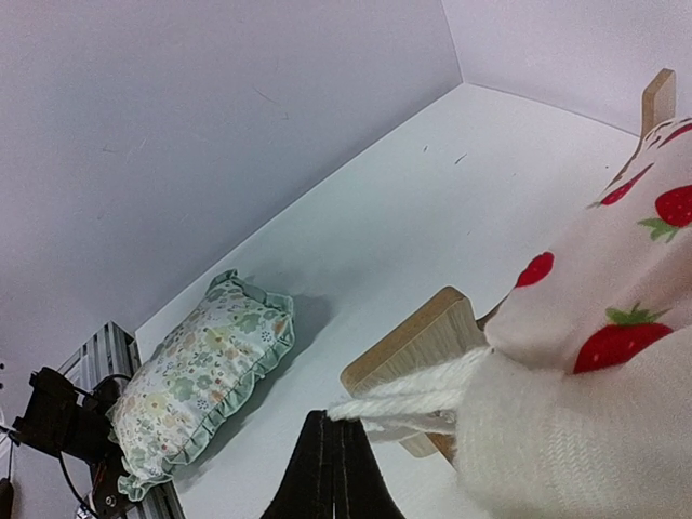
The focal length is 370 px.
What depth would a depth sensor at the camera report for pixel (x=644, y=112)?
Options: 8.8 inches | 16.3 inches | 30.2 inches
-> 8.8 inches
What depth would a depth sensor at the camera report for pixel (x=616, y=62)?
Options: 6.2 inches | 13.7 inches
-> 13.7 inches
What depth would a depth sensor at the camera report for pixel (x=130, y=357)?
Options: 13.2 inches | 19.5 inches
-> 19.5 inches
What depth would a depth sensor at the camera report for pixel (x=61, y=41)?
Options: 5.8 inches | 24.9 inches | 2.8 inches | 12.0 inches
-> 12.0 inches
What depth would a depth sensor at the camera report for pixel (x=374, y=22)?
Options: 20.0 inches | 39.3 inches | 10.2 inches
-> 20.0 inches
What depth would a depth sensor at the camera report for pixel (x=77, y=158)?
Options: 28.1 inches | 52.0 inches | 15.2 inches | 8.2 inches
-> 15.2 inches
